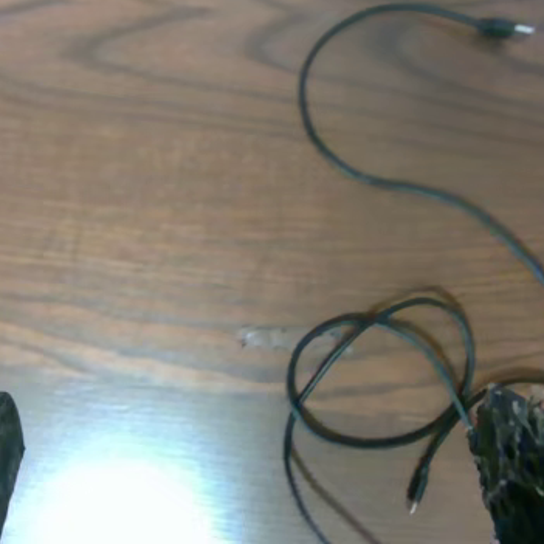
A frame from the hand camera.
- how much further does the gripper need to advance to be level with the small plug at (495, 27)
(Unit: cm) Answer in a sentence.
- Ignoring sideways offset, the small plug at (495, 27) is ahead of the fingertips along the gripper's pointing direction by 32.9 cm.
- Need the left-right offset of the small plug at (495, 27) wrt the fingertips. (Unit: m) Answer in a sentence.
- To line the gripper up with the small plug at (495, 27), it needs to move 0.185 m right.
